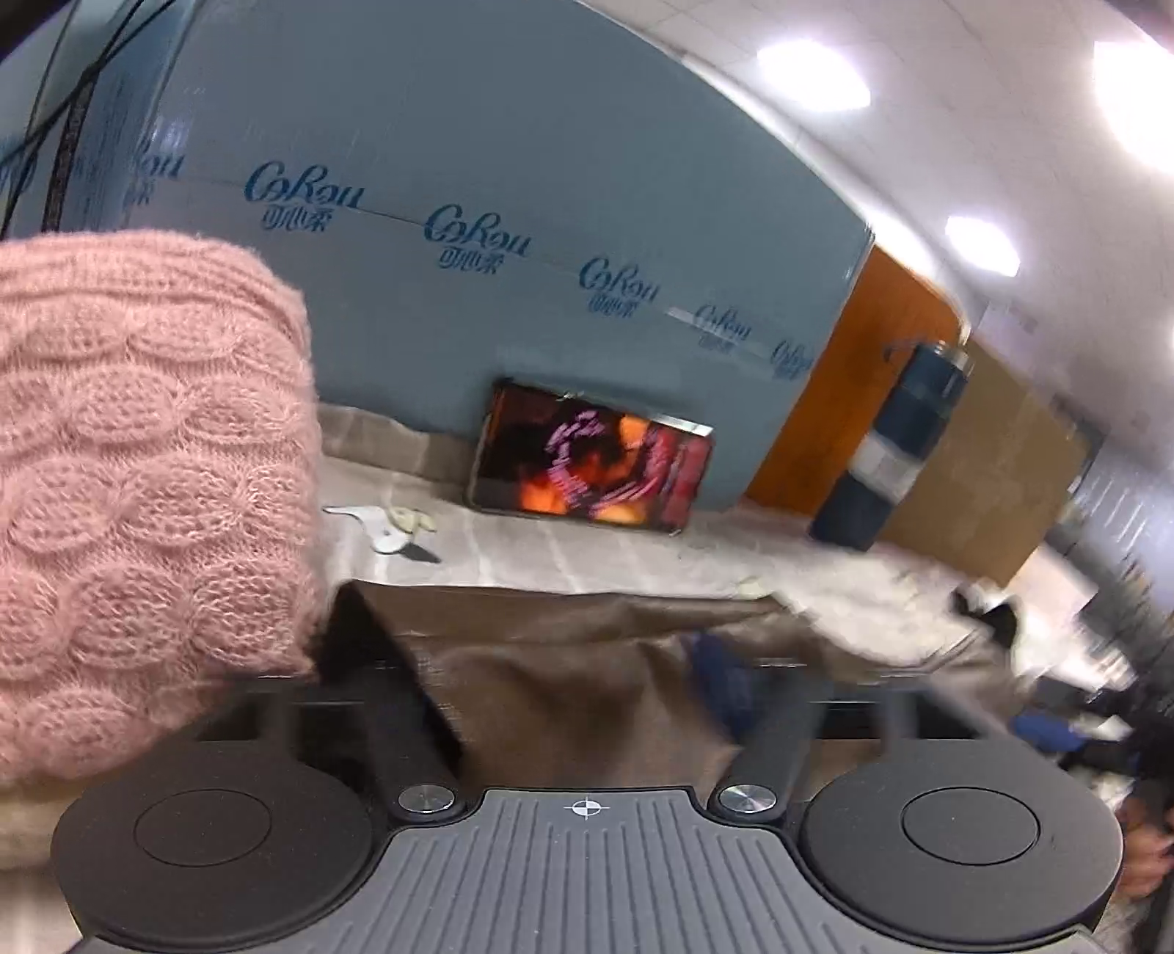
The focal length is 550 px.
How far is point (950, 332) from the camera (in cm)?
42.8
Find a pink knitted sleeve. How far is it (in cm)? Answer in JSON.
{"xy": [161, 428], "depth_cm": 8.9}
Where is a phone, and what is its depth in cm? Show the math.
Position in the image: (552, 455)
Endpoints: (578, 519), (603, 405)
Apparent size = sqrt((603 - 578)**2 + (519 - 405)**2) = 117 px
True size ~ 6.9 cm
Depth = focal length * true size / apparent size = 550 * 6.9 / 117 = 32.4 cm
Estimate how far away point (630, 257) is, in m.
0.275
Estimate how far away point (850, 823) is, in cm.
5.5
